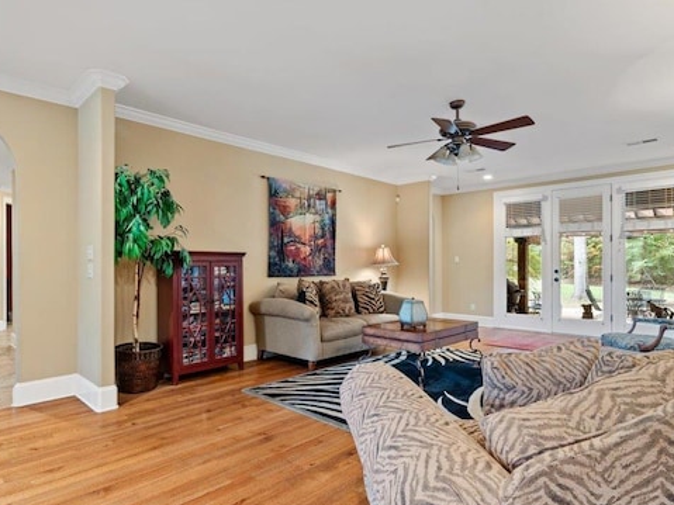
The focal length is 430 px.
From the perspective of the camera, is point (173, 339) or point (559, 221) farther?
point (559, 221)

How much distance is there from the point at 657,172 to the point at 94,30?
7297 millimetres

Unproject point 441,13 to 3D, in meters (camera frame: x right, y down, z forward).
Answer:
(0.61, -1.43, 2.68)

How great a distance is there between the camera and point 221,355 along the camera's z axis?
4224 mm

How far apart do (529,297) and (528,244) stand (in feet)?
3.02

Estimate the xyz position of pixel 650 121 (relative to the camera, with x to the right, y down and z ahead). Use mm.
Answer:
(3249, -1361, 4872)

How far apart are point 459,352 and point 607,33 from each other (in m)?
3.58

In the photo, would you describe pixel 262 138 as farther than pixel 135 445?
Yes

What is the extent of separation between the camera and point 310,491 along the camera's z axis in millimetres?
2121

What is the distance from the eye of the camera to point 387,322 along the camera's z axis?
183 inches

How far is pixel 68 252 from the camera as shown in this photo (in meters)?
3.46

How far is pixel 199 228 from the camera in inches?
178

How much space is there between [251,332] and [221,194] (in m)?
1.64

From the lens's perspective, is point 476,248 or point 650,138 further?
point 476,248

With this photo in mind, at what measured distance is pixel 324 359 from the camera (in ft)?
15.2

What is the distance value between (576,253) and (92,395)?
7125 millimetres

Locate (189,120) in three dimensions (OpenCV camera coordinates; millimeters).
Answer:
(-1529, -1356, 4286)

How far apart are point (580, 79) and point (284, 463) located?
3.70m

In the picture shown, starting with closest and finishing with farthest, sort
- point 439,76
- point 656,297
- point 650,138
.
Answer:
point 439,76
point 650,138
point 656,297

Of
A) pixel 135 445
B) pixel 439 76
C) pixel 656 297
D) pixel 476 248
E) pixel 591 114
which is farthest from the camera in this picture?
pixel 476 248

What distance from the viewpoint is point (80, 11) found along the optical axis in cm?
245

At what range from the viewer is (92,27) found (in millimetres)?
2608

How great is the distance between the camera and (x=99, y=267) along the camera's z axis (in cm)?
320
